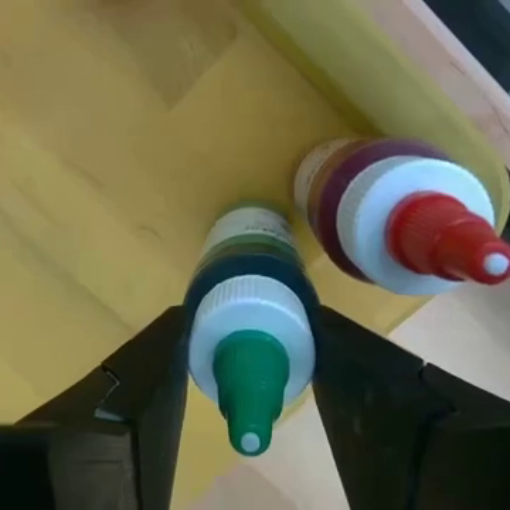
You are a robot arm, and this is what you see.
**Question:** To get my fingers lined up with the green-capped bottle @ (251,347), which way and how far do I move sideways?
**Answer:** 0.003 m to the left.

